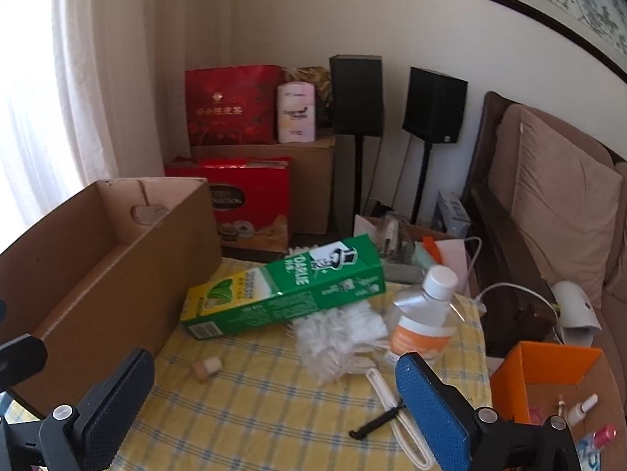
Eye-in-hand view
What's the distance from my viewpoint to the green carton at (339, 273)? 28.8 cm
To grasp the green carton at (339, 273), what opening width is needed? 6.7 cm
